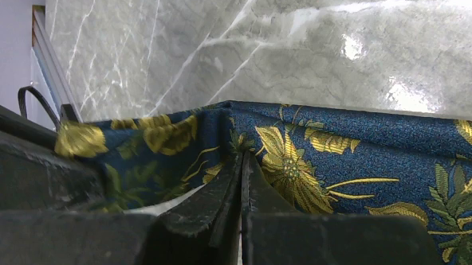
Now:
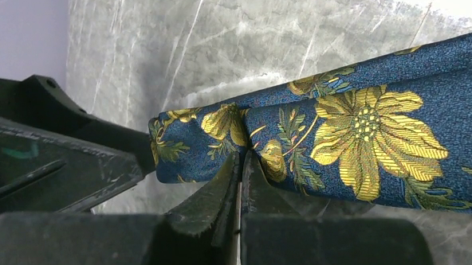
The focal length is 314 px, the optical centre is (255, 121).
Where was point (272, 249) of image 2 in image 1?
on the gripper
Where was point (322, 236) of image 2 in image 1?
on the gripper
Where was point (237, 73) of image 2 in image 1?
out of view
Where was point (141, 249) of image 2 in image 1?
on the gripper
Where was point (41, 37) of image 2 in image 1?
out of view
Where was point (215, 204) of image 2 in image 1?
on the gripper
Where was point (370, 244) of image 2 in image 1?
on the gripper
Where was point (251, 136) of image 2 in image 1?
moved
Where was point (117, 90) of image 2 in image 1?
out of view
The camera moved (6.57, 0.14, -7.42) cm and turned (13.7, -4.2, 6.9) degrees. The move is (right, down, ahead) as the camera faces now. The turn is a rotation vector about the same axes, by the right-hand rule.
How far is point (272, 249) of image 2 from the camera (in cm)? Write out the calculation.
Match in image 1: it moves with the camera, so can't triangulate
Depth ≈ 3.1 cm
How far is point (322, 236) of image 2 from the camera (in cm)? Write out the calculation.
Match in image 1: it moves with the camera, so can't triangulate
Depth ≈ 3.2 cm
